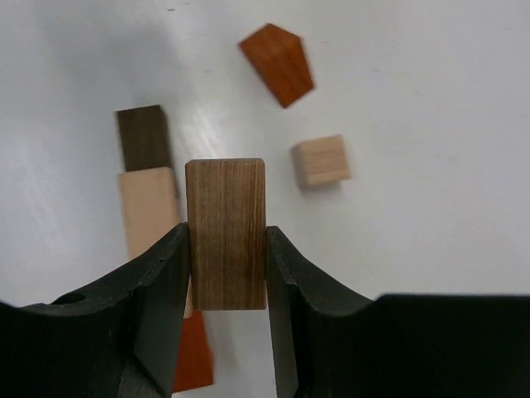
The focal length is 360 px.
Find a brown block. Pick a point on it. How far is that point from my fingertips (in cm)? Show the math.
Where the fingertips would meet: at (227, 232), depth ≈ 14.9 cm
Brown block: at (225, 188), depth ≈ 13.7 cm
Ahead = object depth - fingertip depth = 13.7 - 14.9 = -1.2 cm
Right of the fingertips ≈ -0.1 cm
Down from the fingertips ≈ -1.8 cm
Distance = √(ahead² + right² + down²) = √((-1.2)² + (-0.1)² + (-1.8)²) = 2.2 cm
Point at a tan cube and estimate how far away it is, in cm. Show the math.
Position in the image: (321, 165)
Edges: (295, 167), (346, 156)
Size in pixels = √((346 - 295)² + (167 - 156)²) = 52 px
Real size ≈ 3.5 cm
Distance = focal length × real size / size in pixels = 360 × 3.5 / 52 = 24.2 cm
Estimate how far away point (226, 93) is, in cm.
26.1
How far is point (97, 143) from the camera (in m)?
0.25
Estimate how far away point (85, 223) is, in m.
0.25
